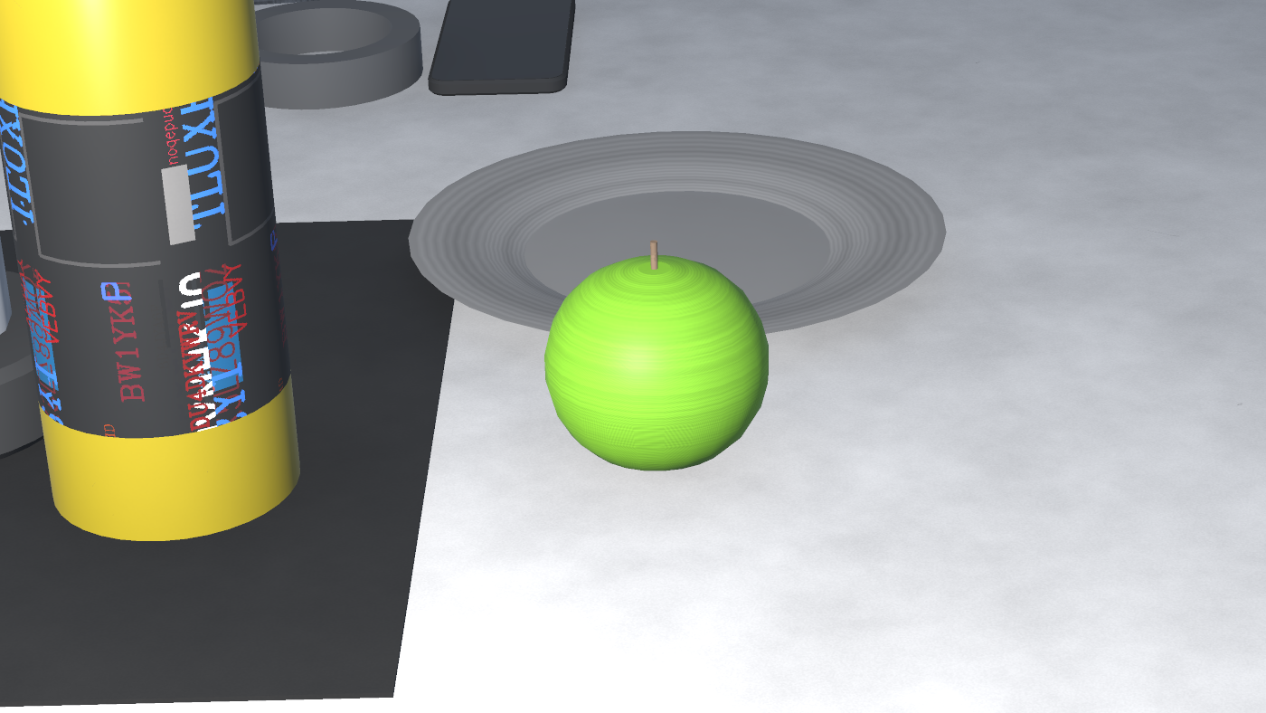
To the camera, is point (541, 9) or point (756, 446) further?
point (541, 9)

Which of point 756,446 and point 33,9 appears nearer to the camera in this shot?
point 33,9

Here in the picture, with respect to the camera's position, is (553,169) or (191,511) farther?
(553,169)

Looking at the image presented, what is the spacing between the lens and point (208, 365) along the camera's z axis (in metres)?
0.818

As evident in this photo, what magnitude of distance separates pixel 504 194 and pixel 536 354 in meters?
0.138

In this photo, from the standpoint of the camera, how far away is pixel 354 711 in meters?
0.746

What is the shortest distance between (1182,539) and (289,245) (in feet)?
1.408

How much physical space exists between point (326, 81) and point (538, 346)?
30.5cm

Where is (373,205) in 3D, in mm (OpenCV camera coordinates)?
(-118, -68, 1112)

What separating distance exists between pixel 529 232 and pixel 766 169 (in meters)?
0.118

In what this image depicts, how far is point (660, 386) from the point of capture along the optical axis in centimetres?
83.5

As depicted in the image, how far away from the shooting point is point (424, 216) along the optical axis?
3.467 ft

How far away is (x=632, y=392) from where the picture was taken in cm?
83.6

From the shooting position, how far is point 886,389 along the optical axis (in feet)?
3.057

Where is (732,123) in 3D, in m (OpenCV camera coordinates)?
(0.048, -0.114, 1.195)

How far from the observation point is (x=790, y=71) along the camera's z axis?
126.0 cm

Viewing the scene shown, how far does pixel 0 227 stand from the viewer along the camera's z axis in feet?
3.614
